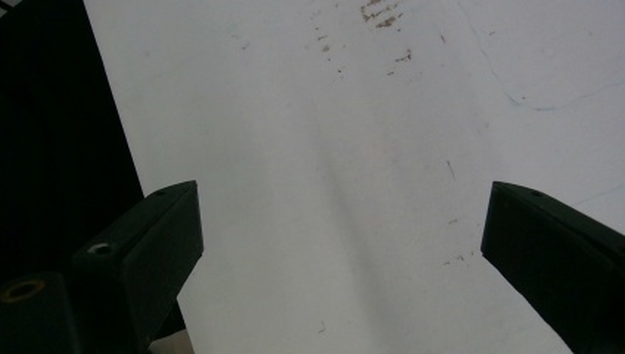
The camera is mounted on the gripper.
Input: Checking: how far is pixel column 360, row 179 from pixel column 345, row 198, in millimetres? Roughly is fine.
Output: 19 millimeters.
Input: please estimate depth for pixel column 155, row 24
A) 278 millimeters
B) 163 millimeters
C) 475 millimeters
Output: A
Input: camera to pixel column 591, row 193 distance pls
A) 120 millimeters
B) 237 millimeters
Output: B
Input: Judging from the image, how far is pixel column 591, row 193 from pixel column 553, row 46?
A) 118 millimeters
B) 250 millimeters
Output: A
Input: does pixel column 360, row 179 sit further than 500 millimeters away from the lens
A) Yes
B) No
Output: B
Input: At what distance from the camera does pixel column 218, row 56 appear?
A) 270 millimeters
B) 65 millimeters
C) 133 millimeters
D) 551 millimeters
Output: A
Input: What is the depth value of pixel column 354, row 279?
A) 140 millimeters
B) 243 millimeters
C) 730 millimeters
D) 421 millimeters
Output: B
